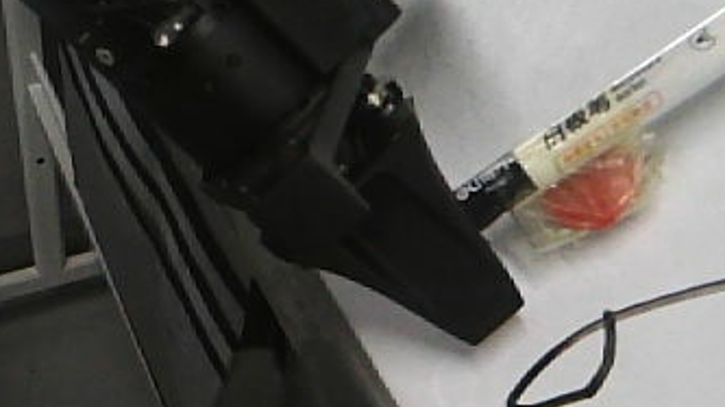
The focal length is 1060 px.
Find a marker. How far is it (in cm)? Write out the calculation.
Pixel: (634, 107)
Opposite edges: (610, 84), (642, 131)
Apparent span = sqrt((642 - 610)**2 + (131 - 84)**2) = 57 px
Real span ~ 1.6 cm
Distance from the camera = focal length * real span / apparent span = 1060 * 1.6 / 57 = 29.8 cm
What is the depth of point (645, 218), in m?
0.300
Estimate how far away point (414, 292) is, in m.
0.304
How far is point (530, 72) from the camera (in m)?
0.343
